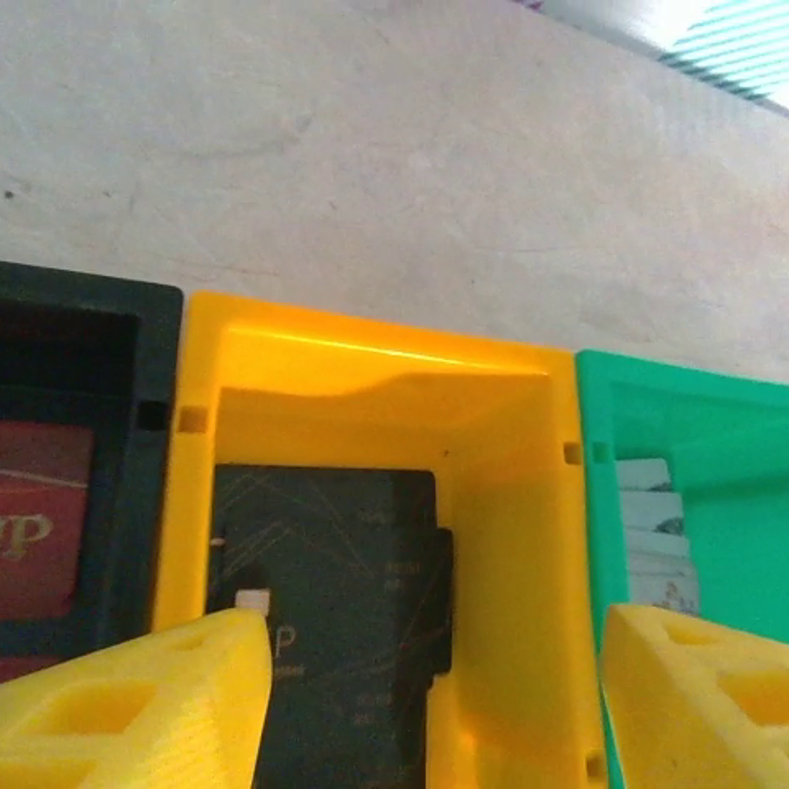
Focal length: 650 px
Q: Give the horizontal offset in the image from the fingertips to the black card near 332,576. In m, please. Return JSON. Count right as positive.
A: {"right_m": -0.035}
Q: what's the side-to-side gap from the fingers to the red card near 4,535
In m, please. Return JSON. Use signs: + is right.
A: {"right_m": -0.130}
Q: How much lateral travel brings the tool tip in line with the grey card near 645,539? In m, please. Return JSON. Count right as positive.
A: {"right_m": 0.096}
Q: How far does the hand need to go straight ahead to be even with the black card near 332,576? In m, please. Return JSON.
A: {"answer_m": 0.112}
